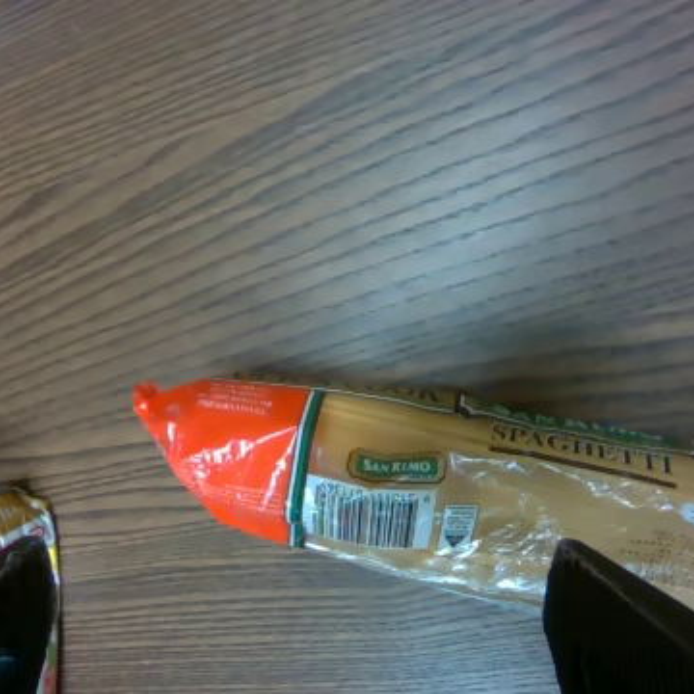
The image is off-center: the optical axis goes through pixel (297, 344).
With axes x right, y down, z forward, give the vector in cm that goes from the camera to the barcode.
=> [2.7, 5.9, 21.0]
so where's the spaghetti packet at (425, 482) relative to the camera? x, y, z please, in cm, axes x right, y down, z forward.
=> [4.2, 4.5, 20.4]
